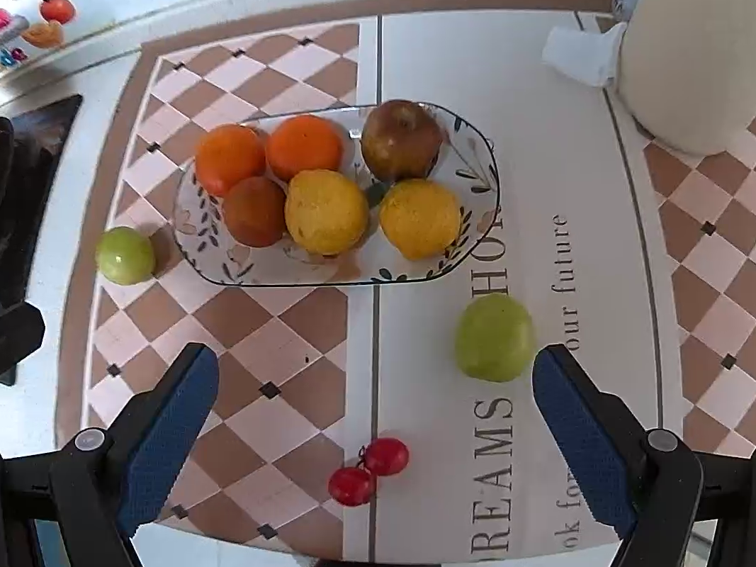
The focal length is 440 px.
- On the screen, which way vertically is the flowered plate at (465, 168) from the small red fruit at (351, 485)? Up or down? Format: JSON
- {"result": "up"}
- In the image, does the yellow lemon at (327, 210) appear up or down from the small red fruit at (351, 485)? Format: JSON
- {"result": "up"}
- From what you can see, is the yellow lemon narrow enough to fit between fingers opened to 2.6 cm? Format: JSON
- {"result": false}
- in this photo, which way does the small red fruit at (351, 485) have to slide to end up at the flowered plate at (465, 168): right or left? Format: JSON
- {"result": "right"}
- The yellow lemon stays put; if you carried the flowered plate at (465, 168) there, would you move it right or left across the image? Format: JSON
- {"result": "left"}
